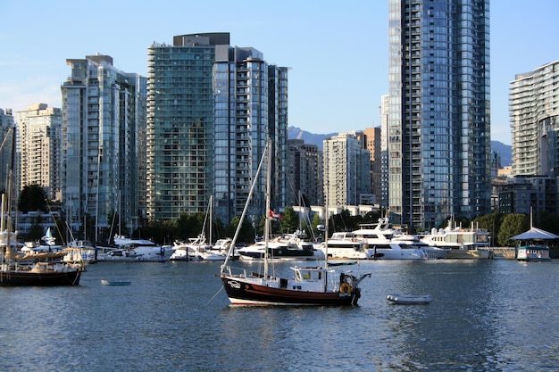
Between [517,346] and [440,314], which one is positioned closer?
[517,346]

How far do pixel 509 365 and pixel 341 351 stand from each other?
10.3m

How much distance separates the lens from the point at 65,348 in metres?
61.1

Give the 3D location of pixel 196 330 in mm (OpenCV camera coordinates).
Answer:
(-5993, 10495, 68562)

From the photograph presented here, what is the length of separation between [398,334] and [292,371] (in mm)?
16060

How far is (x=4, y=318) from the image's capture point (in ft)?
251

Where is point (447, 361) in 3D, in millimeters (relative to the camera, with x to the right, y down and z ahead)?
(9874, 10319, 55438)

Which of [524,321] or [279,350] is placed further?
[524,321]

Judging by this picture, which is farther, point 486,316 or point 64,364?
point 486,316

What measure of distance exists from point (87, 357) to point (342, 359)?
1556 centimetres

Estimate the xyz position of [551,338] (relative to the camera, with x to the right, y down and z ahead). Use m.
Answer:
(18.58, 10.43, 64.56)

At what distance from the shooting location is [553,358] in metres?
56.4

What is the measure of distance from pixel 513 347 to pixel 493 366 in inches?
294

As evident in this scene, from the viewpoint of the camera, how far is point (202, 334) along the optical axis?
217ft

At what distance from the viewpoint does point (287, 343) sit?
62.2 meters

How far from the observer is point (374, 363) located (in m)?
55.1

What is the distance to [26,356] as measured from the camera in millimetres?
58000

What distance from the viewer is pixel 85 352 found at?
59250 millimetres

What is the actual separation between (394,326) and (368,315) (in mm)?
6516

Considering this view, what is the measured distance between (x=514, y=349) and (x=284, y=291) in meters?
24.3

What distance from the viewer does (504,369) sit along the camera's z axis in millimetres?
53062
